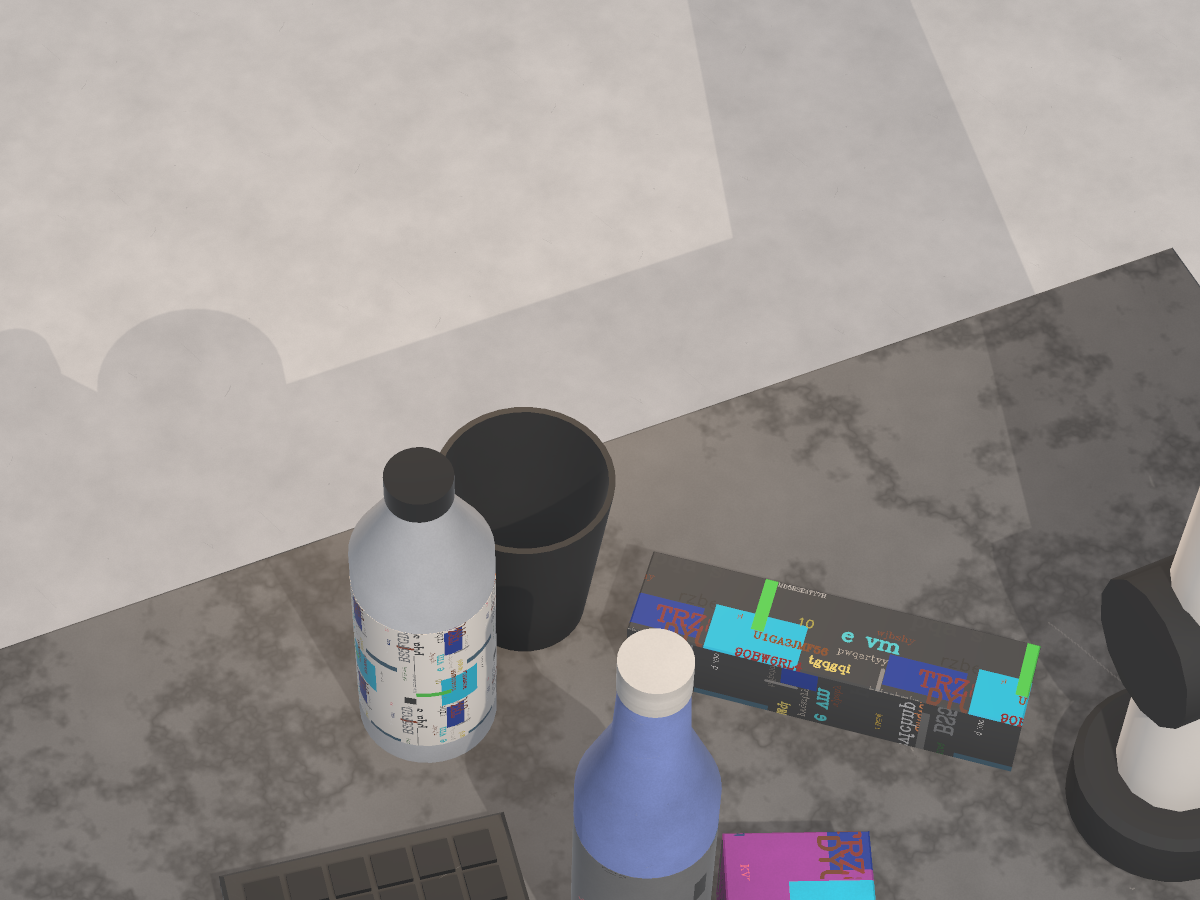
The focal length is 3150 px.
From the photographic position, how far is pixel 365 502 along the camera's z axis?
2.284 metres

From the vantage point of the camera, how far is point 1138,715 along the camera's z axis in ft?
4.489

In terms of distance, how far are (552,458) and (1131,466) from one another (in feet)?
0.981

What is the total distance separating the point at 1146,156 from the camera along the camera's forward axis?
250.2 centimetres

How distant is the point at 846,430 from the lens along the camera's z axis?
5.136 feet

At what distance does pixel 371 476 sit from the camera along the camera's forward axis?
2298 mm

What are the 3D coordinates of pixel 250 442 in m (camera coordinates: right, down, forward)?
(-0.256, -0.005, 2.314)

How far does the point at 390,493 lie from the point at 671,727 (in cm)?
17.4

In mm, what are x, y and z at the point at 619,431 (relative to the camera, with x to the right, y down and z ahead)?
(14, -14, 2327)

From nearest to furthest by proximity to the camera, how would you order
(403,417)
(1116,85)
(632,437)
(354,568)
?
(354,568) → (632,437) → (403,417) → (1116,85)

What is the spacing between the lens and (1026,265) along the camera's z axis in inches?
95.72

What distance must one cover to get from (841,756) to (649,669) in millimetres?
271

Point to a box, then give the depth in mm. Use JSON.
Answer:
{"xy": [843, 660], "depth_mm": 1436}

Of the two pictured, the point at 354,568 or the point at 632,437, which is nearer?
the point at 354,568

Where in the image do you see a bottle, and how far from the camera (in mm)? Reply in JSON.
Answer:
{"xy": [424, 613], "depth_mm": 1347}

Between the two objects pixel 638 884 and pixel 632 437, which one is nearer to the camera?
pixel 638 884

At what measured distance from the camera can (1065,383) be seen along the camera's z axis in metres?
1.586

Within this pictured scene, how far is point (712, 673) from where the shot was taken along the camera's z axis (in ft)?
4.771

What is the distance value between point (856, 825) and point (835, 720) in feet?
0.173
